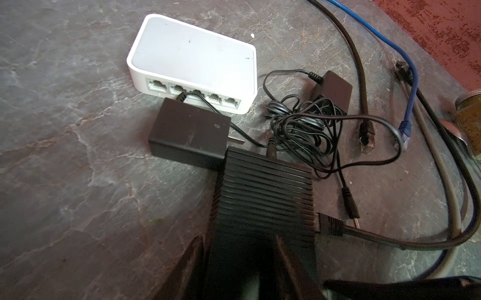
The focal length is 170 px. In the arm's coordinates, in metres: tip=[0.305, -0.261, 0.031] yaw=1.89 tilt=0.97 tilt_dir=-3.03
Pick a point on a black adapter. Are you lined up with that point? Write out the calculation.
Black adapter: pixel (188, 138)
Spot straight below the gripper: (237, 246)
Gap right in the image ≈ -0.034 m
Gap up in the image ≈ 0.059 m
Image right, in the arm's axes = (cos(yaw), sin(yaw)) = (cos(1.89), sin(1.89)) = (-0.314, 0.949)
Image up, in the arm's axes = (-sin(yaw), cos(yaw)) = (-0.949, -0.314)
Move = gap right × image right + gap up × image up = -0.034 × (-0.314, 0.949) + 0.059 × (-0.949, -0.314) = (-0.045, -0.051) m
New position = tip + move = (0.305, -0.261) + (-0.045, -0.051) = (0.260, -0.312) m
Length of the move = √((-0.045)² + (-0.051)²) = 0.068 m
Lined up (within 0.02 m)? 0.068 ≥ 0.02, so no
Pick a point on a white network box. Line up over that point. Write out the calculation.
White network box: pixel (181, 57)
Spot straight below the gripper: (237, 246)
Gap right in the image ≈ -0.049 m
Gap up in the image ≈ 0.130 m
Image right, in the arm's axes = (cos(yaw), sin(yaw)) = (cos(1.89), sin(1.89)) = (-0.314, 0.949)
Image up, in the arm's axes = (-sin(yaw), cos(yaw)) = (-0.949, -0.314)
Move = gap right × image right + gap up × image up = -0.049 × (-0.314, 0.949) + 0.130 × (-0.949, -0.314) = (-0.108, -0.087) m
New position = tip + move = (0.305, -0.261) + (-0.108, -0.087) = (0.197, -0.348) m
Length of the move = √((-0.108)² + (-0.087)²) = 0.139 m
Lined up already (within 0.02 m)? 0.139 ≥ 0.02, so no
